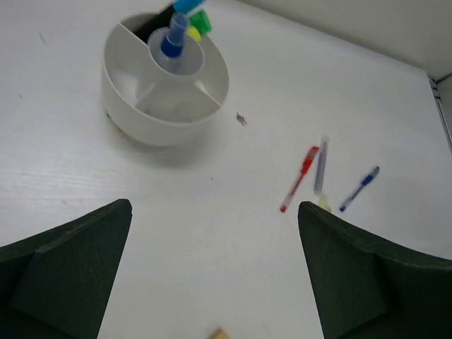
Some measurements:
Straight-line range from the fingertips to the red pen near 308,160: 369 mm.
